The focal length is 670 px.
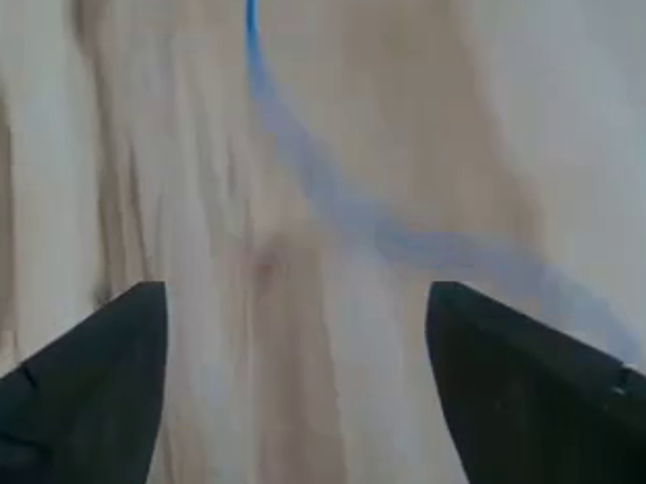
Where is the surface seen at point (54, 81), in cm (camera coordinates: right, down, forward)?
(-9.6, -5.8, 22.5)

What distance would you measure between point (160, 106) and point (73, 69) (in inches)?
1.42

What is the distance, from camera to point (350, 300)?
208 millimetres

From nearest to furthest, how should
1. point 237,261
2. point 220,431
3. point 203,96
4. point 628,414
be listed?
1. point 628,414
2. point 220,431
3. point 237,261
4. point 203,96

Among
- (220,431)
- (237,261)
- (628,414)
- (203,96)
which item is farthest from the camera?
(203,96)

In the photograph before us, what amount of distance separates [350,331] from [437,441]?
1.53 inches

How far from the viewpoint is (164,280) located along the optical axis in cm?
20.2

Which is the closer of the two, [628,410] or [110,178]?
[628,410]

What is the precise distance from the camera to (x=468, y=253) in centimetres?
22.1

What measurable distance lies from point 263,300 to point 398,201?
5.7cm

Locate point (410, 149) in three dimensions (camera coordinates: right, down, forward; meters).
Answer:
(0.030, -0.032, 0.234)

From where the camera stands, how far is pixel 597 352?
84mm

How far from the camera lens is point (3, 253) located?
19.8cm

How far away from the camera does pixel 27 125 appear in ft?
0.711

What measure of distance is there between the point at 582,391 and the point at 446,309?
0.031 metres

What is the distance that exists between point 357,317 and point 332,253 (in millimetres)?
22

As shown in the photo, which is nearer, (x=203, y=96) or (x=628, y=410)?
(x=628, y=410)

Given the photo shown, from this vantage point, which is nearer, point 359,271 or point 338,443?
point 338,443

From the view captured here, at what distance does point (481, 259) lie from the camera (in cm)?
22.0

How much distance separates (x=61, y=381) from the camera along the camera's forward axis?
6.7 centimetres

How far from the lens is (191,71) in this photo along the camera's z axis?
0.235 m

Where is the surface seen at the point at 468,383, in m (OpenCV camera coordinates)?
(0.019, 0.019, 0.095)

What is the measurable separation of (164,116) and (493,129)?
0.116 metres
